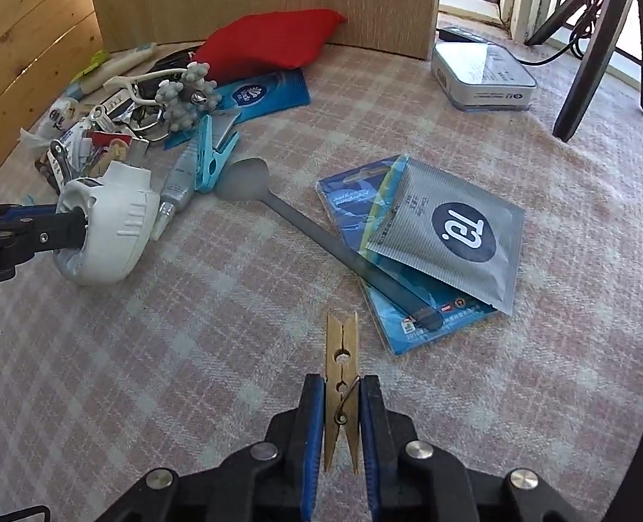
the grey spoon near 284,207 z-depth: 190 mm.
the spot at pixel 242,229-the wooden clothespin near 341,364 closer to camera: The wooden clothespin near 341,364.
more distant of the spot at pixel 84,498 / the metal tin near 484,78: The metal tin near 484,78.
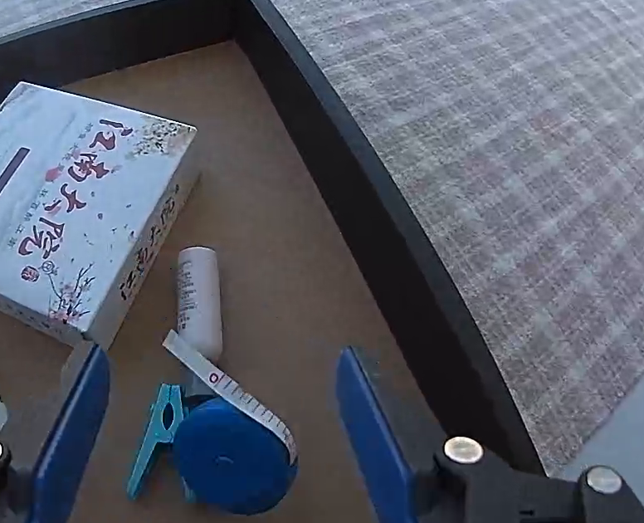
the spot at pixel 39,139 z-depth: 232 mm.
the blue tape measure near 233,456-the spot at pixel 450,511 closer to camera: The spot at pixel 450,511.
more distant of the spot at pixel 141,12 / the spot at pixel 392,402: The spot at pixel 141,12.
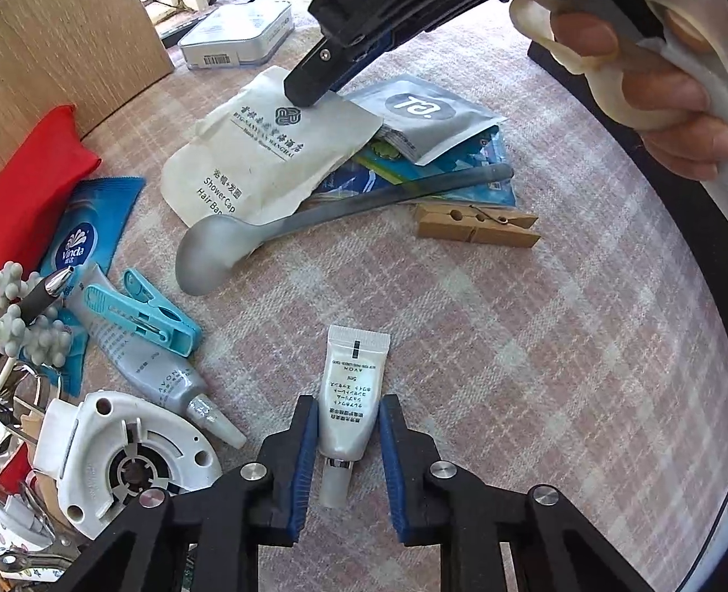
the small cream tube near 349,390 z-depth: 119 mm.
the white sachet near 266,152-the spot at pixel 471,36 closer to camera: The white sachet near 266,152.
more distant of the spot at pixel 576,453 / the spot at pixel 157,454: The spot at pixel 576,453.
